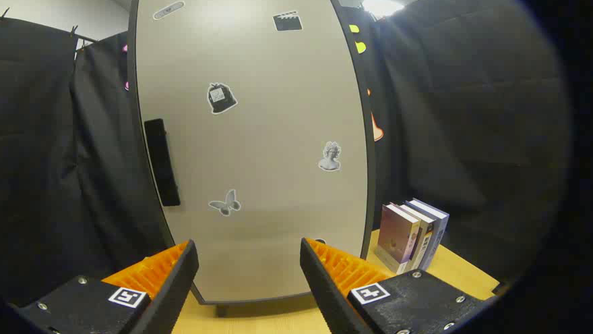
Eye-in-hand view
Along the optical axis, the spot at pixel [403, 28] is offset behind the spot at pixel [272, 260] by 0.50 m.
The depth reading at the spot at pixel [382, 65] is 1.03 m.
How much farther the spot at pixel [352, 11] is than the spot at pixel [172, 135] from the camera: 0.73 m.
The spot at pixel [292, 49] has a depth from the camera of 0.27 m.
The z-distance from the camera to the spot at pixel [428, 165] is 0.97 m.
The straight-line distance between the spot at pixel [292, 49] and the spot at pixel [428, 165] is 0.99 m.
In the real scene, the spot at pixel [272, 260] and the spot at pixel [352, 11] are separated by 1.46 m, point to point.
